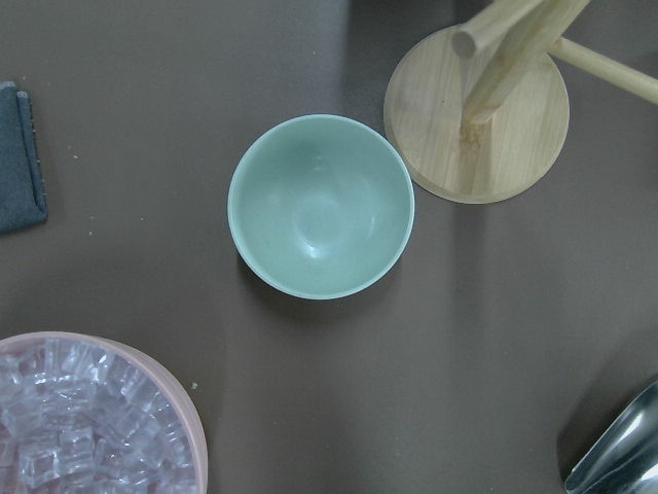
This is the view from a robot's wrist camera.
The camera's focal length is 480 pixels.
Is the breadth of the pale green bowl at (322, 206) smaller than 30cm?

yes

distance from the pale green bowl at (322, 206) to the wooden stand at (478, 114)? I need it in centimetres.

14.1cm

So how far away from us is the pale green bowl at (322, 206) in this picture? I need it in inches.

15.4in

